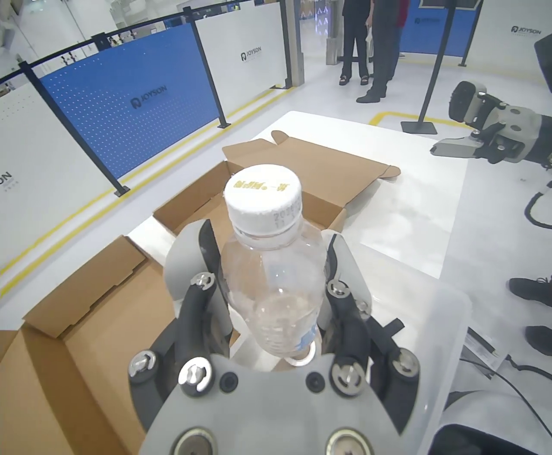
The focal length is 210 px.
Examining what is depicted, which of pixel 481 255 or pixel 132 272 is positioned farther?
pixel 481 255

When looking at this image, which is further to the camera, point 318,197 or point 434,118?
point 434,118

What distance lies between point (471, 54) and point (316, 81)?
7.884ft

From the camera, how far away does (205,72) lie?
219.5cm

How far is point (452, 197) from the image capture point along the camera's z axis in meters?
0.43

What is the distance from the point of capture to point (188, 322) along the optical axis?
78mm

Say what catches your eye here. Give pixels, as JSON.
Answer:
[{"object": "clear bottle", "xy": [272, 275]}]

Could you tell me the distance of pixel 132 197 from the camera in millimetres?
1918

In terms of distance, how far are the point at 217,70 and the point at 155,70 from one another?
28.95 inches

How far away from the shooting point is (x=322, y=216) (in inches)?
16.07

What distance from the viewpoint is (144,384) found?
65 mm

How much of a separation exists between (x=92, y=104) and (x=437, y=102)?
3540 millimetres

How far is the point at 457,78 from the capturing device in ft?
8.79

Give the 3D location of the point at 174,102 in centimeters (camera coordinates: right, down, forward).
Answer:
(-101.4, -141.0, 210.2)

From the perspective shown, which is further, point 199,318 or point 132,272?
point 132,272

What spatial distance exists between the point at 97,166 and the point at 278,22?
9.455 ft

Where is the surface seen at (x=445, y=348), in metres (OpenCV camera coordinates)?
(0.191, 0.123, 0.213)

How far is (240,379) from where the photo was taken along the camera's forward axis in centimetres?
6.0
